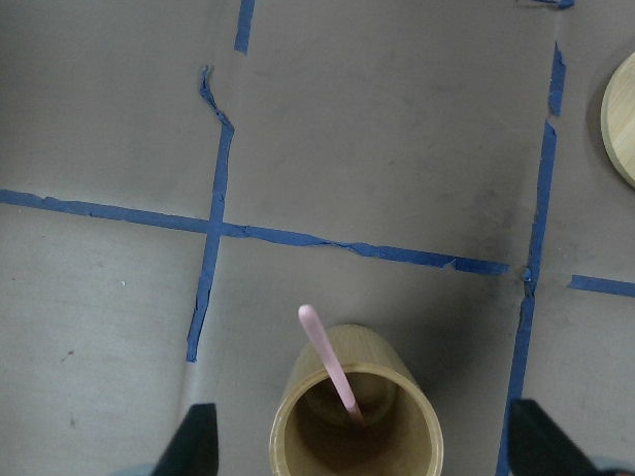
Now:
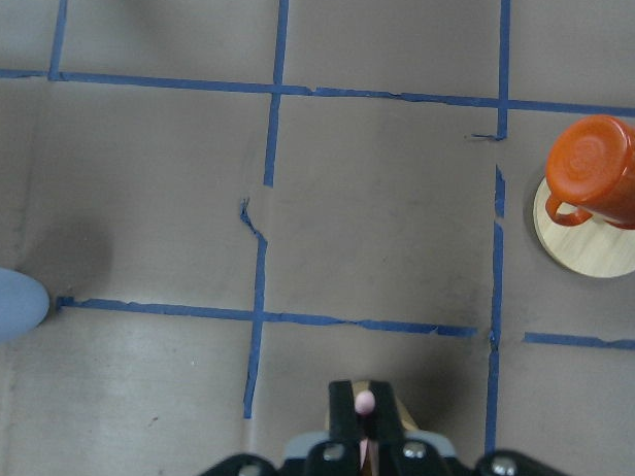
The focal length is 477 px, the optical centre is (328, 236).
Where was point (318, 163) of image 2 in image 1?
[309, 25]
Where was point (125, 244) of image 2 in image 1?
[42, 119]
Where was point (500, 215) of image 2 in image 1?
[555, 113]
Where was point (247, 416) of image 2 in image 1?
[191, 358]
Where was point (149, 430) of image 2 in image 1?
[63, 366]
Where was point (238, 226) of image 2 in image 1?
[196, 103]
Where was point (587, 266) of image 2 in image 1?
out of view
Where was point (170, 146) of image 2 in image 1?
out of view
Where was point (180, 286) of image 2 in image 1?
[113, 181]
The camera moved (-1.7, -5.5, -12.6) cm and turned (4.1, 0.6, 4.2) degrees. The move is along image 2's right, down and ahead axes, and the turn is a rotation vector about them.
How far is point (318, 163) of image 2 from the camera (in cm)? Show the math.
Same point in image 1: (309, 25)
Lens distortion: small
With the camera's turn undone = (309, 25) rotated by (-4.1, -0.6, -4.2) degrees = (291, 67)
Disparity in y = 67 − 163 = -96 px
Pixels from centre = 67 − 236 = -169 px
Depth = (focal length × move down − pixels from centre × move ahead) ÷ disparity = (477 × (-5.5) − (-169) × (-12.6)) ÷ (-96) = (-2623.5 − 2129.4) ÷ (-96) = -4752.9 ÷ (-96) = 49.5 cm
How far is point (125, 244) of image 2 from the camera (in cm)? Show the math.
Same point in image 1: (42, 119)
Lens distortion: small
With the camera's turn undone = (42, 119) rotated by (-4.1, -0.6, -4.2) degrees = (33, 175)
Disparity in x = 33 − 125 = -92 px
Pixels from centre = 33 − 328 = -295 px
Depth = (focal length × move right − pixels from centre × move ahead) ÷ disparity = (477 × (-1.7) − (-295) × (-12.6)) ÷ (-92) = (-810.9 − 3717) ÷ (-92) = -4527.9 ÷ (-92) = 49.2 cm
